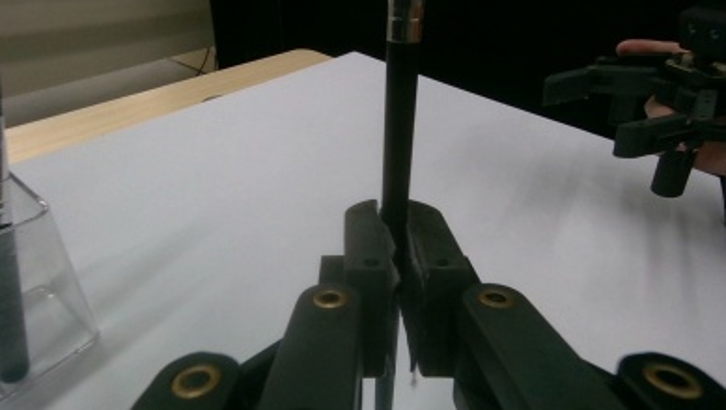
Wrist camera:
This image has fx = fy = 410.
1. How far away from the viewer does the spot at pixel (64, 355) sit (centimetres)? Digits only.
19.0
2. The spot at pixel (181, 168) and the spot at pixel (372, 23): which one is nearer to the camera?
spot at pixel (181, 168)
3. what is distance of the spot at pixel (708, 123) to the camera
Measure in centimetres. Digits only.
25.2
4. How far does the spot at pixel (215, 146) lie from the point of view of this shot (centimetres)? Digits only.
36.5
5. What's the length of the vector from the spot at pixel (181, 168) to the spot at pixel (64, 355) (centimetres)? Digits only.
17.5
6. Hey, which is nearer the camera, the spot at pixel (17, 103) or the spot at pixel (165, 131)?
spot at pixel (165, 131)
